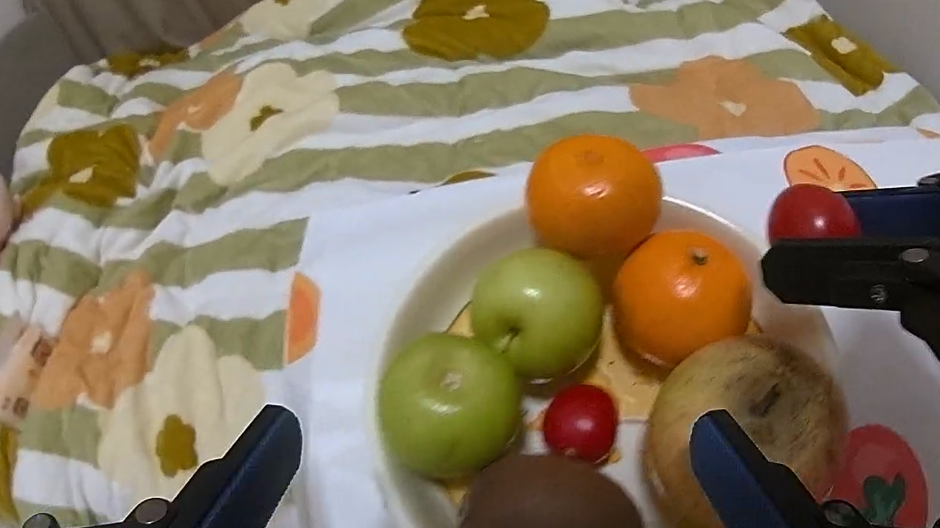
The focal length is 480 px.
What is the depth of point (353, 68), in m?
0.706
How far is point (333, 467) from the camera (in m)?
0.193
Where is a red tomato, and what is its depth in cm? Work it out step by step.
Pixel: (579, 419)
Opposite edges: (545, 412), (616, 430)
Apparent size = sqrt((616 - 545)^2 + (430 - 412)^2) = 73 px
Actual size ≈ 2.8 cm
Depth = focal length * actual size / apparent size = 480 * 2.8 / 73 = 18.4 cm
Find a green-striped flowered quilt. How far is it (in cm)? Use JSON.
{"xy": [172, 178], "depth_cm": 62.3}
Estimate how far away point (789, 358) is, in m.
0.134
